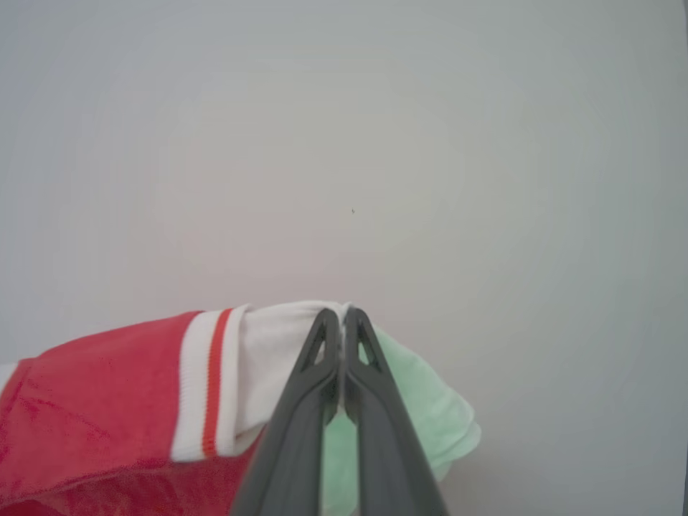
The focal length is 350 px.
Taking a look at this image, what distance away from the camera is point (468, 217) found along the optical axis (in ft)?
0.92

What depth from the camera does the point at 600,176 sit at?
0.881 ft

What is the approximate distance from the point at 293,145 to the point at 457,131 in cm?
12.8

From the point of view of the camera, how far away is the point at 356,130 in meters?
0.28

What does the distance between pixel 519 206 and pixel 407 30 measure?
158 mm

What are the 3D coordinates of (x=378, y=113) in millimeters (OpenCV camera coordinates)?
(26, -111, 272)

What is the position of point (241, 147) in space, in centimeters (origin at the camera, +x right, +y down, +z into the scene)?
(-8.3, -8.9, 28.3)

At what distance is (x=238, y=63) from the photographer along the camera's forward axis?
0.27 m

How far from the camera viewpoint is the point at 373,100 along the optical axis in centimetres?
27.1

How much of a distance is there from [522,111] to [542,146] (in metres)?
0.03

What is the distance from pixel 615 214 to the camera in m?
0.27

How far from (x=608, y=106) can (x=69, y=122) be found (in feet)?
1.41

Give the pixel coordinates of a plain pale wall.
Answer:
(339,143)

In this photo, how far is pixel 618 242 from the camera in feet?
0.90

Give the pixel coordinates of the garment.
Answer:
[95, 394]

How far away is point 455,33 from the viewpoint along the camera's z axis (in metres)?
0.26
